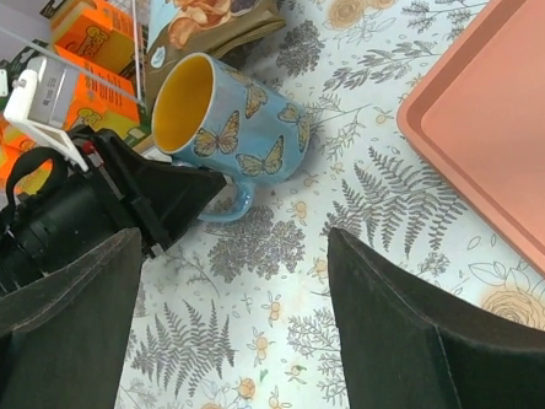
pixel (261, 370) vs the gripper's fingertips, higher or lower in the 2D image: lower
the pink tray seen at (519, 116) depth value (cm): 33.6
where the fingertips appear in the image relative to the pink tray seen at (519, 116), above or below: below
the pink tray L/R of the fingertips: right
